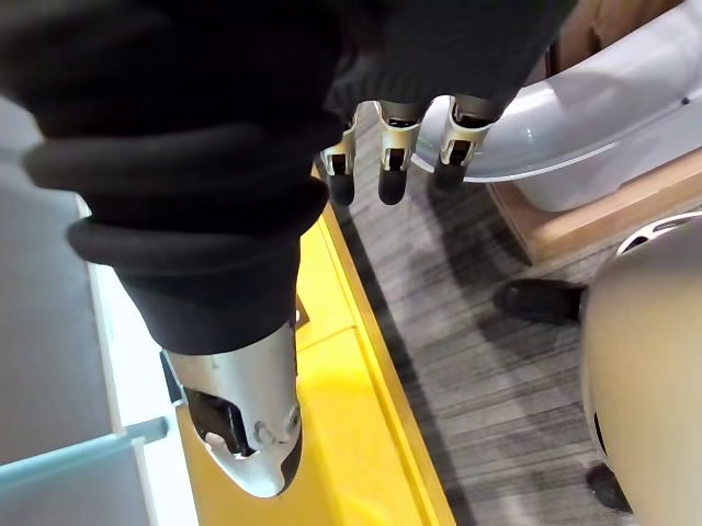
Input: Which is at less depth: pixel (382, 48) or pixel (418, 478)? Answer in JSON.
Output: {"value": "pixel (382, 48)"}
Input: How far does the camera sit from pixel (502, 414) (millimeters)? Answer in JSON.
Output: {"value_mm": 587}
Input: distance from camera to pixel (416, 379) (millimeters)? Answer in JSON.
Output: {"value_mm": 670}
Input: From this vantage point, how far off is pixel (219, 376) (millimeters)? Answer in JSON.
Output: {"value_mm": 71}
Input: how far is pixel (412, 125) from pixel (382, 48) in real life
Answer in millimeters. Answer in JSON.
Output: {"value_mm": 83}
